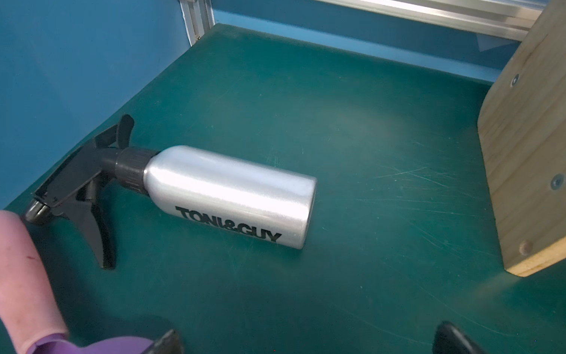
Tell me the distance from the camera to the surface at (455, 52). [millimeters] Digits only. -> 324
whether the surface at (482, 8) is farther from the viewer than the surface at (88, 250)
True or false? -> true
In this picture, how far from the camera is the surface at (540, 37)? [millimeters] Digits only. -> 206
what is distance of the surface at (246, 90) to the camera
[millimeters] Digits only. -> 304
